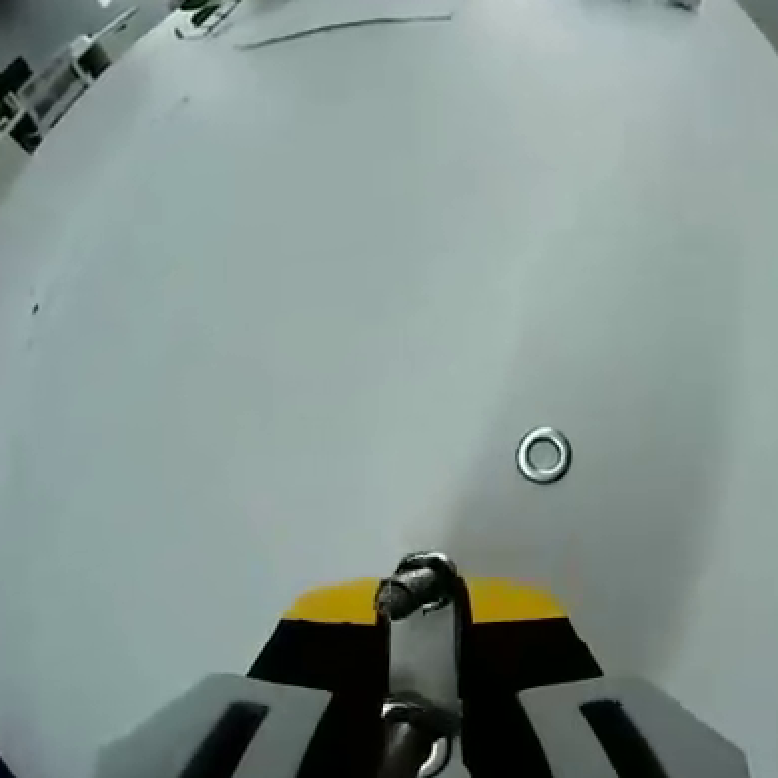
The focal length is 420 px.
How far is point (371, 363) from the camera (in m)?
0.168
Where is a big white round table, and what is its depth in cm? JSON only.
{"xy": [351, 265], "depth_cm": 18.5}
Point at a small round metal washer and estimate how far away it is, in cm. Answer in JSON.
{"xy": [544, 456], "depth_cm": 14.3}
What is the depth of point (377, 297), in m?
0.177
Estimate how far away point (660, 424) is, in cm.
13.7
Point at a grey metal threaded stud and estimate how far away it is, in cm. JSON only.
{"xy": [422, 596], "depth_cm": 12.0}
